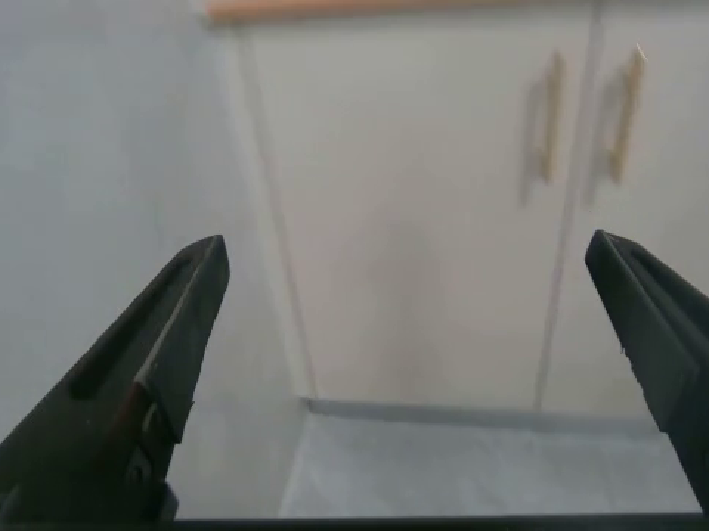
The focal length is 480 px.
> The spot at pixel <377, 179> — depth?
Seen from the camera, the spot at pixel <377, 179> lies at a depth of 63.8 cm.
> What's the depth of the spot at pixel <157, 73> in this frame?
Relative to the camera, the spot at pixel <157, 73> sits at a depth of 48.6 cm.
> please estimate depth for the spot at pixel <694, 102>
By my estimate, the spot at pixel <694, 102> is 53.0 cm from the camera.
